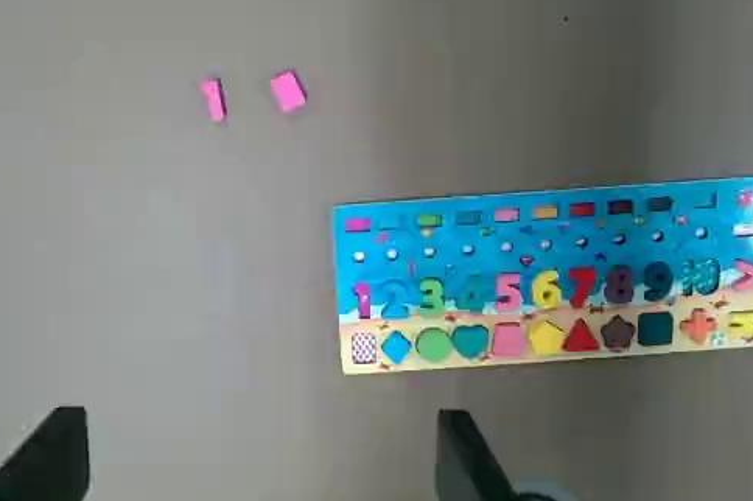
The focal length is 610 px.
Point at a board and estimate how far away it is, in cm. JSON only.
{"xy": [560, 276], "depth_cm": 60.6}
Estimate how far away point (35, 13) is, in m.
0.566
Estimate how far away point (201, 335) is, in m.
0.628
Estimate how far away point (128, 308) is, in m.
0.623
